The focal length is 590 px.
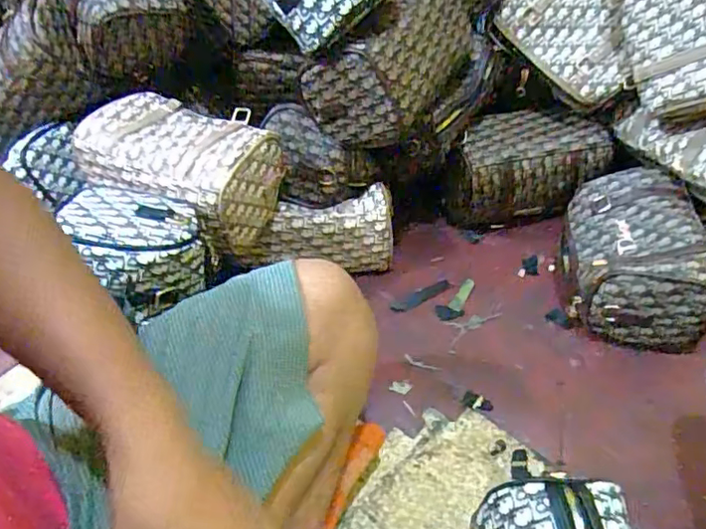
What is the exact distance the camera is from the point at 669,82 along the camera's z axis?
0.731 m

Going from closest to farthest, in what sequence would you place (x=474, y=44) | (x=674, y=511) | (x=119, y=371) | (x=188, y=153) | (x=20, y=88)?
(x=119, y=371) < (x=674, y=511) < (x=188, y=153) < (x=20, y=88) < (x=474, y=44)

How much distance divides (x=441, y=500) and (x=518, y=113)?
1.841 ft

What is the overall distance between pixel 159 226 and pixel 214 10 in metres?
0.384

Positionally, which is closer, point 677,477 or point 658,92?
point 677,477

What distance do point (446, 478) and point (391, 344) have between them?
18.5 centimetres

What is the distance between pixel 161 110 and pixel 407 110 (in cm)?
32.7

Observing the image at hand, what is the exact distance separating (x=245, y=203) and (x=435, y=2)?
0.355m

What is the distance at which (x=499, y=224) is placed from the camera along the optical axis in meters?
0.903

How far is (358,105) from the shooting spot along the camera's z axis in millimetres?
703

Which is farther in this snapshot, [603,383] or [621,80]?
[621,80]

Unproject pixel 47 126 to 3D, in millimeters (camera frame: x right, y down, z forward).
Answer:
(-405, -183, 781)

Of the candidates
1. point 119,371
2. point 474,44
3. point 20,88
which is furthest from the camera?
point 474,44

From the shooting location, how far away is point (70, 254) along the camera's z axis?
36.5cm

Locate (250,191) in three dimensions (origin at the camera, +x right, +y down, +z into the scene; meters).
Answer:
(-0.120, -0.085, 0.687)

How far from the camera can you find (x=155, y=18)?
28.45 inches

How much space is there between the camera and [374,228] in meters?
0.783

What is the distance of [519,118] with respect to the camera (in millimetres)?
874

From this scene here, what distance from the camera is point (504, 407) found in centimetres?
68.2

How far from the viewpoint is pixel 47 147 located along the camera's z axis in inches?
30.99

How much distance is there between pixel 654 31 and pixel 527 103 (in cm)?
18.9

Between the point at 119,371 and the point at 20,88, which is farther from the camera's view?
the point at 20,88

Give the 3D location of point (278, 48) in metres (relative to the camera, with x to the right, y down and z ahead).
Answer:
(-0.098, -0.286, 0.778)
